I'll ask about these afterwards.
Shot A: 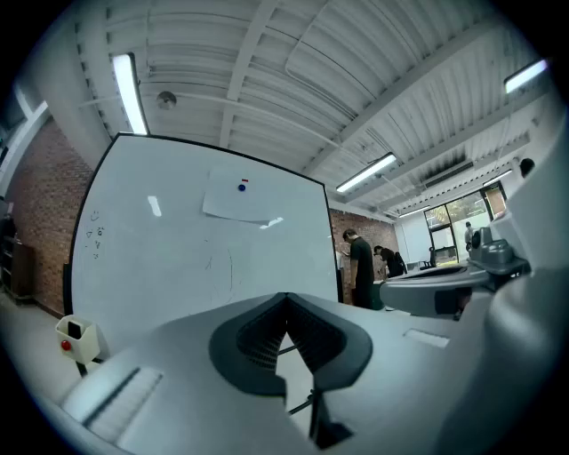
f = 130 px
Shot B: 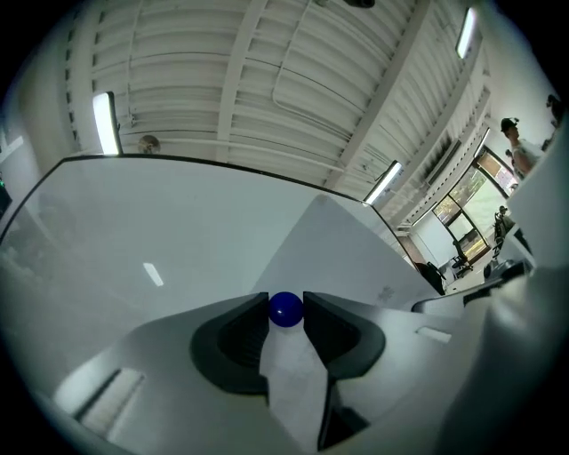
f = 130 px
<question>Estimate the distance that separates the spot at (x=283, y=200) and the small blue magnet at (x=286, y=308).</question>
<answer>Around 0.23 m</answer>
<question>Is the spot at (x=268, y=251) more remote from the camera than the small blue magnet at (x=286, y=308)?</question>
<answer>Yep</answer>
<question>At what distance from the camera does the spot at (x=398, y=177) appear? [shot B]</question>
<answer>Around 2.11 m</answer>
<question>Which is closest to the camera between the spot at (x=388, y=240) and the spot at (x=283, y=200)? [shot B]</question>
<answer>The spot at (x=283, y=200)</answer>
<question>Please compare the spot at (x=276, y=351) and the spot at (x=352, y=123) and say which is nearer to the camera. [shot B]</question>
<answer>The spot at (x=276, y=351)</answer>
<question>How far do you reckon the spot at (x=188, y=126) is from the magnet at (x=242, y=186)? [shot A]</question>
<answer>Around 1.74 m</answer>
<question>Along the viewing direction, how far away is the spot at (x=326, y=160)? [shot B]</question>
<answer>Around 1.60 m</answer>
